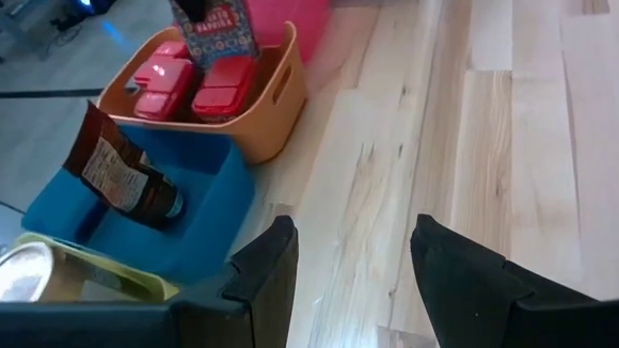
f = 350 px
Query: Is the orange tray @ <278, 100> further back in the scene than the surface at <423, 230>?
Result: yes
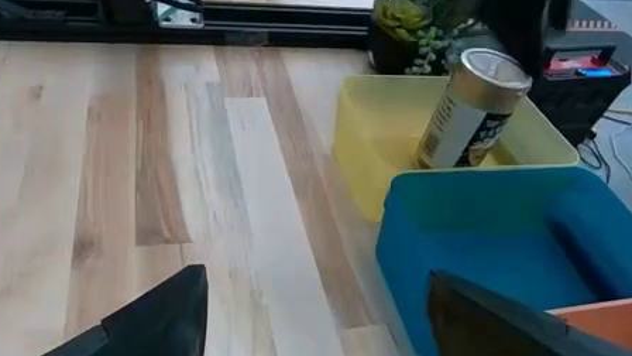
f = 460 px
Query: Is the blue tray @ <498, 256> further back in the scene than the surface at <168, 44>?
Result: no
